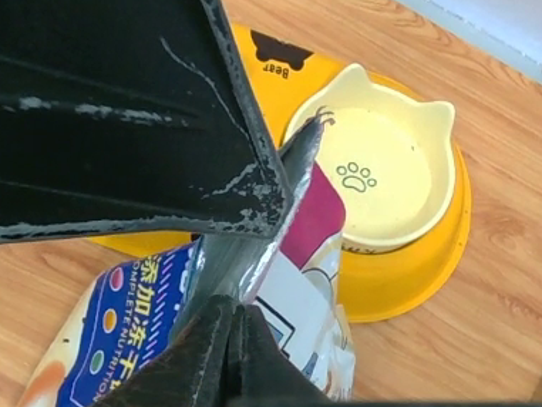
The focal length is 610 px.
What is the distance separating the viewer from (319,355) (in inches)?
8.47

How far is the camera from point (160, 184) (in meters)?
0.119

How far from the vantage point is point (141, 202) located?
120mm

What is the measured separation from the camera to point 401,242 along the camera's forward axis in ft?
1.388

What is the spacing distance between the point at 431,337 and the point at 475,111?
0.665 feet

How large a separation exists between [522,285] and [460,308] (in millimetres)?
60

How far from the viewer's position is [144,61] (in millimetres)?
105

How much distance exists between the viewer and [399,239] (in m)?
0.422

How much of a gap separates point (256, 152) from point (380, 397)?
36.5 centimetres

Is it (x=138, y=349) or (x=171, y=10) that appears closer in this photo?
(x=171, y=10)

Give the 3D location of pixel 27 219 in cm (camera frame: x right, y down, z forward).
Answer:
(-4.2, 0.3, 10.4)

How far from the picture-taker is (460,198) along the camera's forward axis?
1.531ft

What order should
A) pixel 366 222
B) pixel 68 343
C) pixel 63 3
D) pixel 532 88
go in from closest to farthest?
pixel 63 3 < pixel 68 343 < pixel 366 222 < pixel 532 88

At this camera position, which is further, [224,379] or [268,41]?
[268,41]

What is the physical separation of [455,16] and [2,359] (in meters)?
0.482

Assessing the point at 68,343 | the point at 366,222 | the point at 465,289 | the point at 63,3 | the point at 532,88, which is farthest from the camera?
the point at 532,88

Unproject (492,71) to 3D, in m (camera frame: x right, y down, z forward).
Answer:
(0.197, -0.116, 0.553)

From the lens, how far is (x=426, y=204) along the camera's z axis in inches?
18.14

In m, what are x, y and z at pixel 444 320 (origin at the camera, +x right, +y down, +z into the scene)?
(0.135, 0.092, 0.475)

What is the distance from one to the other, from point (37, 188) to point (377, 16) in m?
0.490

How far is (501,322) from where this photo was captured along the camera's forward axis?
1.586 feet

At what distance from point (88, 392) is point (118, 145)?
0.632 ft

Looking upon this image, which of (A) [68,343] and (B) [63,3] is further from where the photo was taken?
(A) [68,343]
